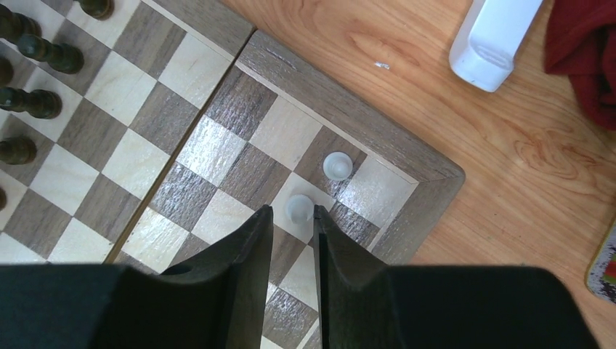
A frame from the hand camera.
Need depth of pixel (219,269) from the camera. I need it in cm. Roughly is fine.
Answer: 7 cm
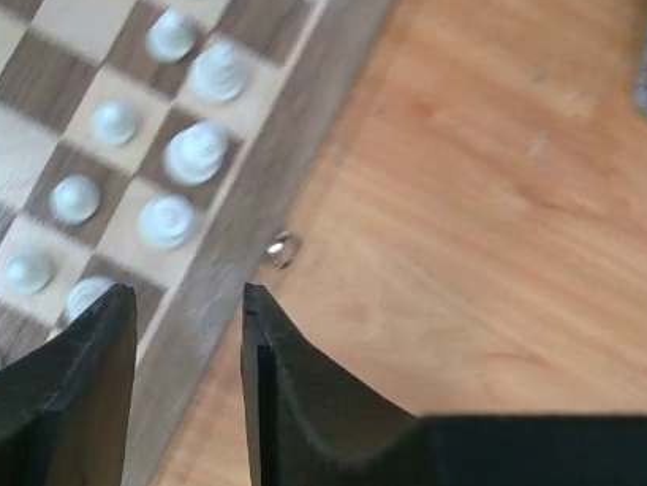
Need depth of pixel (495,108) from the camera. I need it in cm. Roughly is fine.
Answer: 30 cm
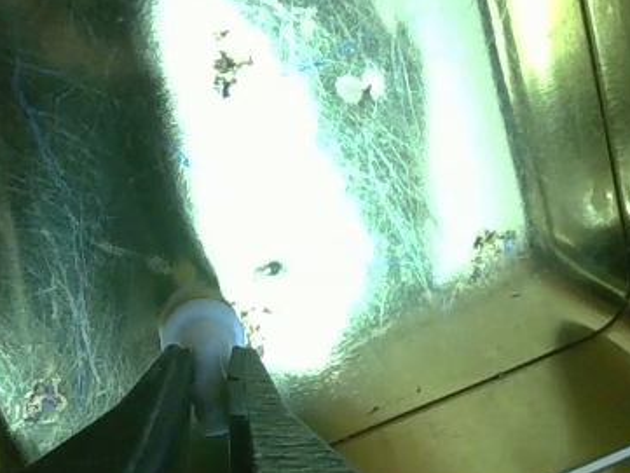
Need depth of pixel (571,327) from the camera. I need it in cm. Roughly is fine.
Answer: 19 cm
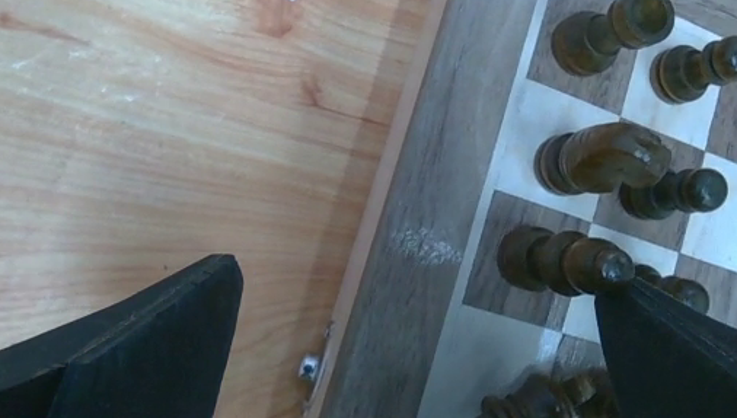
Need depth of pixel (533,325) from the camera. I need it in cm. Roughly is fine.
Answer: 16 cm
